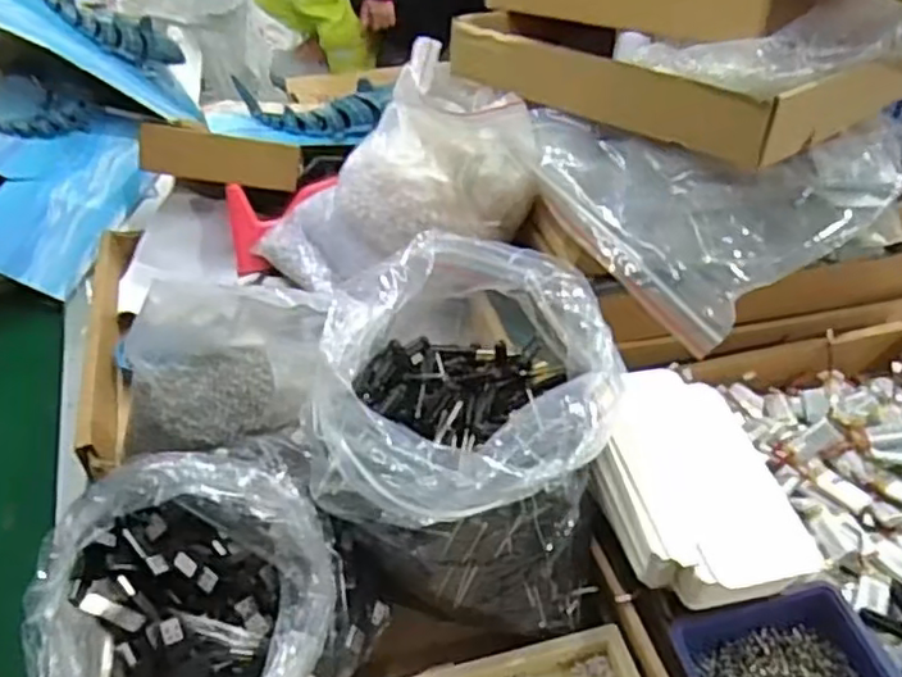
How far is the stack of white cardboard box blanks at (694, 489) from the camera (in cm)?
53.4
